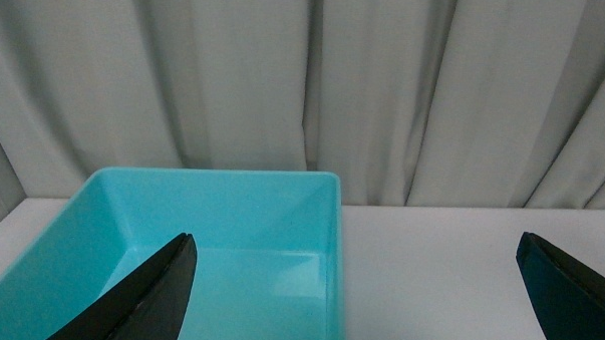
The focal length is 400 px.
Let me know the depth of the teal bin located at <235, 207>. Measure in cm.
The camera is 41.2 cm from the teal bin located at <235, 207>.
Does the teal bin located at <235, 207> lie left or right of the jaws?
My answer: left.
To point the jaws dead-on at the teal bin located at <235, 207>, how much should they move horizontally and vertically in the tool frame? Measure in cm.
To line the gripper up with the teal bin located at <235, 207> in its own frame, it should move 9.0 cm left and 18.5 cm down.
